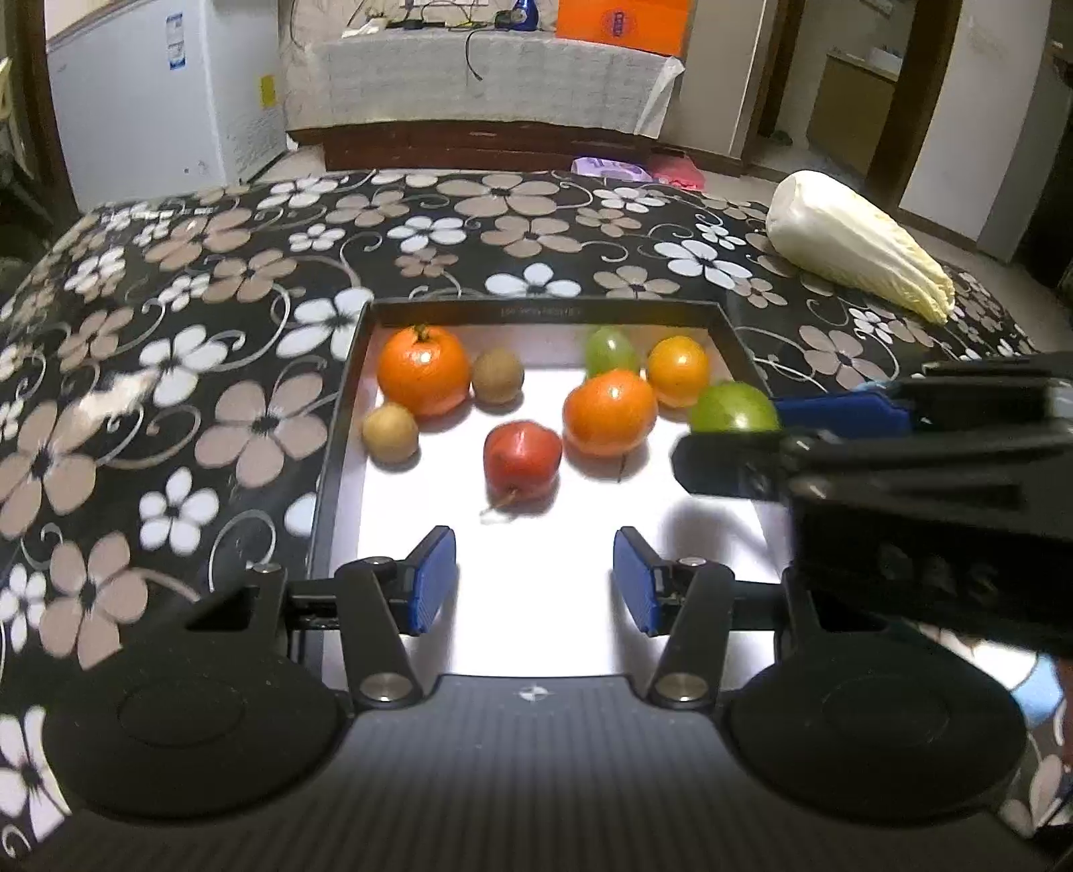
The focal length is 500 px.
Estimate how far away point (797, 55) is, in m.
2.317
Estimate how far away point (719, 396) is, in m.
0.152
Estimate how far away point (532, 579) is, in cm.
18.0
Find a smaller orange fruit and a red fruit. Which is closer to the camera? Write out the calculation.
Smaller orange fruit: at (676, 370), depth ≈ 22.8 cm
Red fruit: at (523, 452), depth ≈ 18.4 cm
Depths: 18.4 < 22.8
Answer: red fruit
